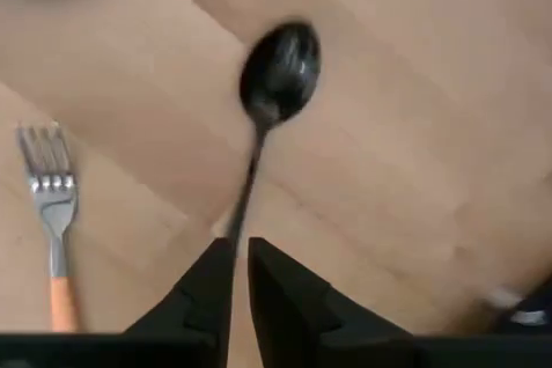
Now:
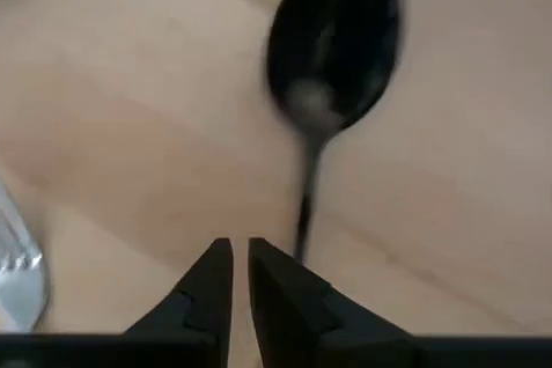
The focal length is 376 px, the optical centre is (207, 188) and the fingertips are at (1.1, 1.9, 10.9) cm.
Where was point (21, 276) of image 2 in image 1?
[58, 196]
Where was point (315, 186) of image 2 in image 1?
[259, 157]
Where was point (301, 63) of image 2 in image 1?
[261, 80]
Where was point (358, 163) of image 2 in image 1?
[287, 146]
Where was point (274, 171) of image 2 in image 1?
[235, 145]
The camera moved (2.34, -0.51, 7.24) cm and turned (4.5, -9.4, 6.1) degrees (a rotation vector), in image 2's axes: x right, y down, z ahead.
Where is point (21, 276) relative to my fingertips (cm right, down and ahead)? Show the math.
Match in image 1: (58, 196)
Lens distortion: small
Corrected for the turn = (58, 196) rotated by (-4.5, 9.4, -6.1) degrees = (128, 237)
Shift in x = 128 - 21 = 107 px
Pixels from centre = 128 - 207 = -79 px
Depth = (focal length * move right - pixels from centre * move ahead) / shift = (376 * 2.34 - (-79) * 7.24) / 107 = (879.84 - (-571.96)) / 107 = 1451.8 / 107 = 13.6 cm
Right of the camera = (x - centre x) * depth / focal length = (21 - 207) * 13.6 / 376 = -6.7 cm
Down from the camera = (y - centre y) * depth / focal length = (276 - 188) * 13.6 / 376 = 3.2 cm
From the fingertips = (right, down, depth) - fingertips = (-6.7, 3.2, 13.6) - (1.1, 1.9, 10.9) = (-7.8, 1.3, 2.7) cm
If I closed now, would that point be between the fingertips? no
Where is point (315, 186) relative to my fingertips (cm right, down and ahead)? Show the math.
Match in image 1: (259, 157)
Lens distortion: small
Corrected for the turn = (259, 157) rotated by (-4.5, 9.4, -6.1) degrees = (321, 177)
Shift in y = 177 - 186 = -9 px, too small to triangulate
Estimated depth: about 11.4 cm
Right of the camera = (x - centre x) * depth / focal length = (315 - 207) * 11.4 / 376 = 3.3 cm
Down from the camera = (y - centre y) * depth / focal length = (186 - 188) * 11.4 / 376 = -0.1 cm
From the fingertips = (right, down, depth) - fingertips = (3.3, -0.1, 11.4) - (1.1, 1.9, 10.9) = (2.2, -2.0, 0.5) cm
If I closed now, would that point be between the fingertips? maybe
